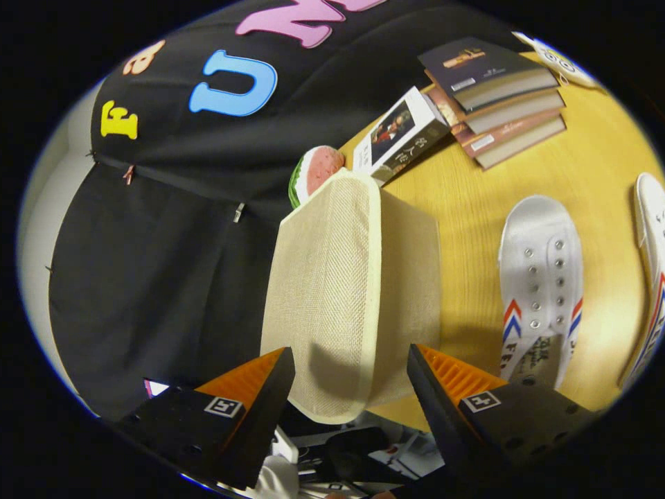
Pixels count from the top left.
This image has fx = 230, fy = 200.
<question>Let me know the depth of the storage box.</question>
<answer>160 mm</answer>
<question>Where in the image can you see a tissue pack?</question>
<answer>No tissue pack in this image</answer>
